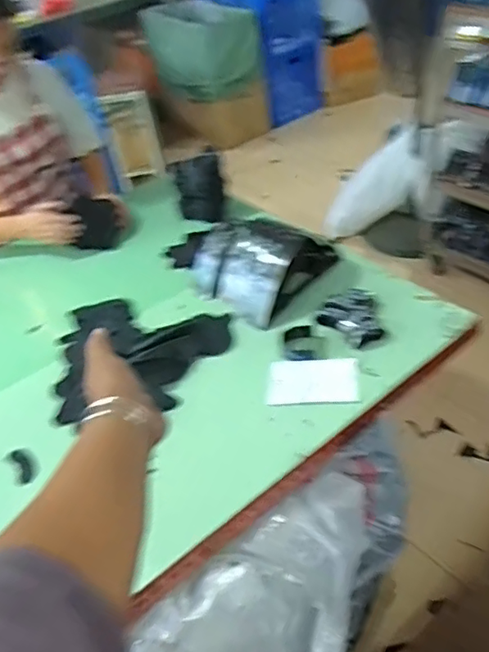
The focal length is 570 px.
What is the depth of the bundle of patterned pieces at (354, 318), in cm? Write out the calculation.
Edge pixels: (315, 321), (375, 298)
Physical size ≈ 12.9 cm
Apparent size = sqrt((375 - 315)^2 + (321 - 298)^2) = 64 px
Depth = focal length * physical size / apparent size = 570 * 12.9 / 64 = 114.9 cm
